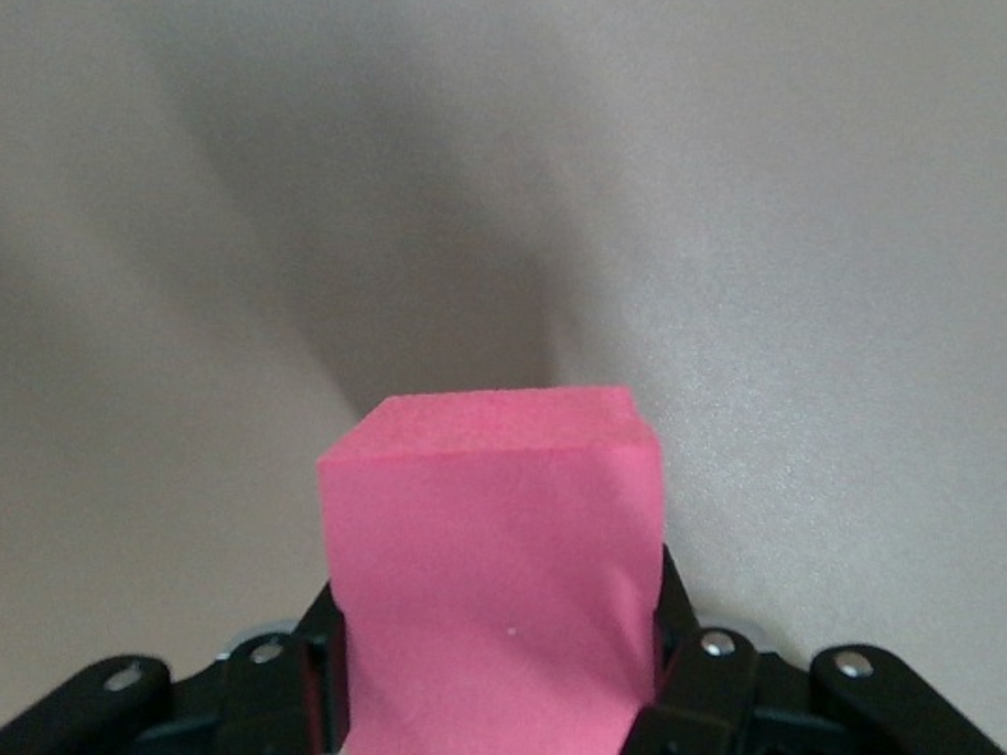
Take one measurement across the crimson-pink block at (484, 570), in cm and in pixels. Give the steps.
Real size ≈ 5.5 cm
Opposite edges: (331, 570), (660, 570)
Size in the image = 660 − 331 = 329 px
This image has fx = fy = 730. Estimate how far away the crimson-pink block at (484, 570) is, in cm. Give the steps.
Distance from the camera = focal length × real size / size in the image = 730 × 5.5 / 329 = 12.2 cm
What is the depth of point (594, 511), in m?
0.120
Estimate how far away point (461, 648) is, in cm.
12.2
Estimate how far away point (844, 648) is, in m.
0.110
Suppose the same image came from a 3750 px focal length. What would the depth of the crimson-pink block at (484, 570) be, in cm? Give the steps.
Distance from the camera = focal length × real size / size in the image = 3750 × 5.5 / 329 = 62.7 cm
